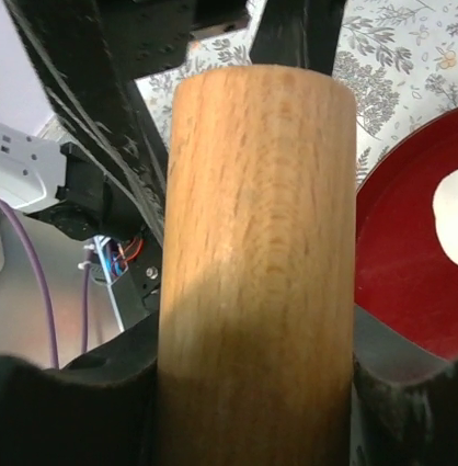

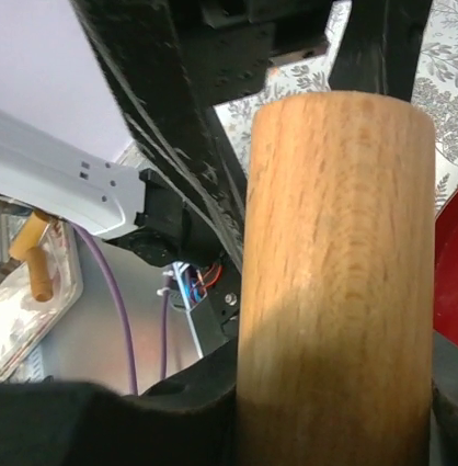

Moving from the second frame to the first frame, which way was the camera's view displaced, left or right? right
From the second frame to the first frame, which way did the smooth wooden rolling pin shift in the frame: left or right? left
